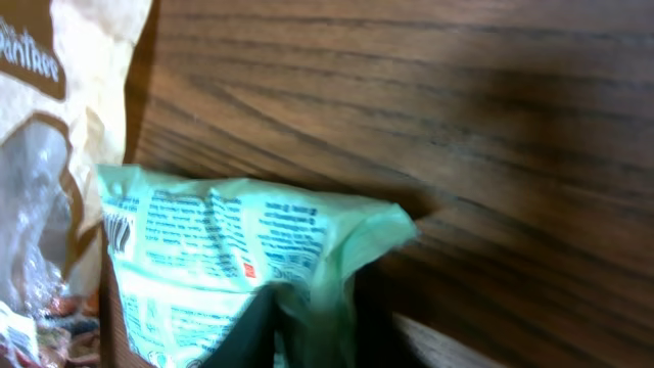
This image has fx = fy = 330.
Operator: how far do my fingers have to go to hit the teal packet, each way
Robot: Estimate: 1.4 inches to the left, 0.5 inches up and 0.6 inches forward.
